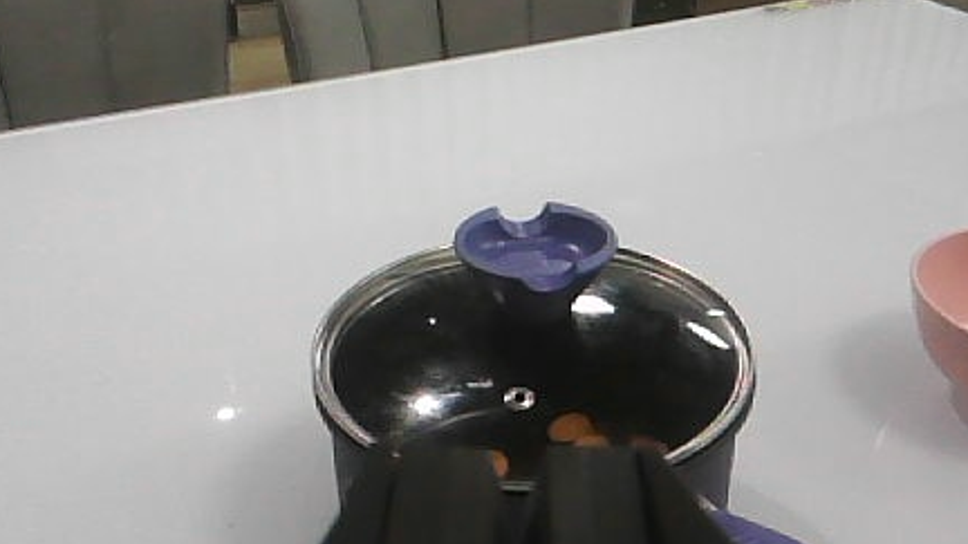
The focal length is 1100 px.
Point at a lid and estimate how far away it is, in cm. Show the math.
Position in the image: (424, 352)
Opposite edges: (314, 366), (751, 366)
Size in the image = 751 - 314 = 437 px
Physical size ~ 16.7 cm
Distance from the camera = focal length * physical size / size in the image = 1100 * 16.7 / 437 = 42.0 cm
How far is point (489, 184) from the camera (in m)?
0.772
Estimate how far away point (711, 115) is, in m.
0.880
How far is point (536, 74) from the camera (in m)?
0.964
